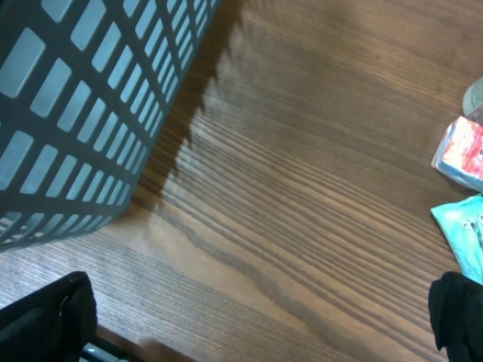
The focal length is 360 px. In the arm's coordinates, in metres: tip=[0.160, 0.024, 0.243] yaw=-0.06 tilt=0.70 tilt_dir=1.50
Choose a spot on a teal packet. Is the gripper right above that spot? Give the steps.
Teal packet: at (482, 221)
Where the gripper would land: (263, 263)
Offset right in the image ≈ 0.203 m
Offset up in the image ≈ 0.040 m
Image right, in the arm's axes = (cos(yaw), sin(yaw)) = (cos(-0.06), sin(-0.06)) = (0.998, -0.060)
Image up, in the arm's axes = (-sin(yaw), cos(yaw)) = (0.060, 0.998)
Move = offset right × image right + offset up × image up = 0.203 × (0.998, -0.060) + 0.040 × (0.060, 0.998) = (0.205, 0.028) m
Target = tip + move = (0.160, 0.024) + (0.205, 0.028) = (0.365, 0.052) m
Distance to move = √(0.205² + 0.028²) = 0.207 m
Lined up (within 0.02 m)? 0.207 ≥ 0.02, so no
